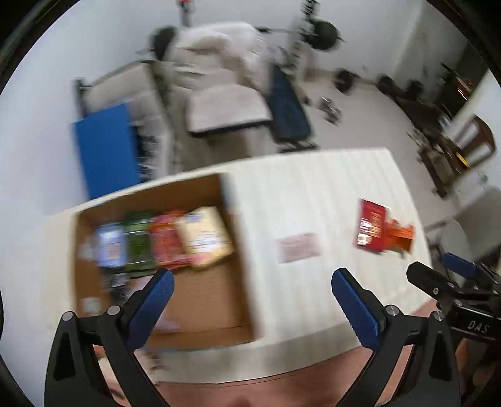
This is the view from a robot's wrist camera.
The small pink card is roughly 0.048 m across.
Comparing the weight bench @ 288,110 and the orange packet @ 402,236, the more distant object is the weight bench.
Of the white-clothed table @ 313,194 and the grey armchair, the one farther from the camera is the grey armchair.
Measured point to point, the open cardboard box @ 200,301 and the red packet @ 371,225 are 0.381 m apart.
